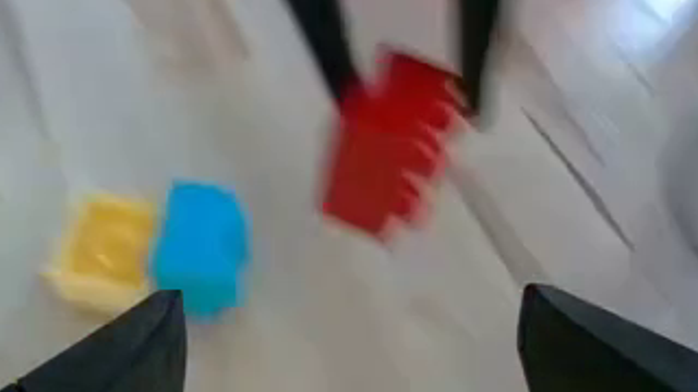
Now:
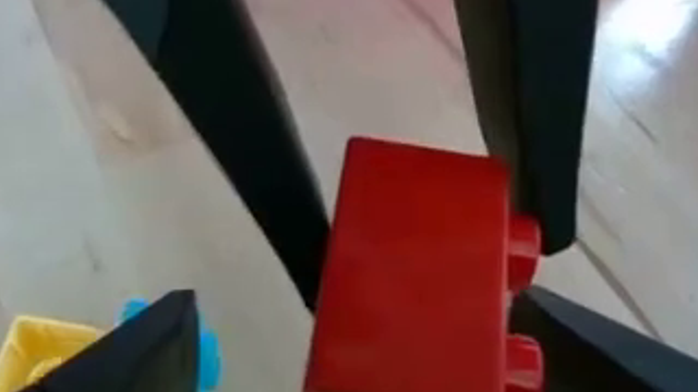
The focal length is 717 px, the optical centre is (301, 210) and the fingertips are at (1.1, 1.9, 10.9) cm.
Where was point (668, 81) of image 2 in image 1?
[670, 40]
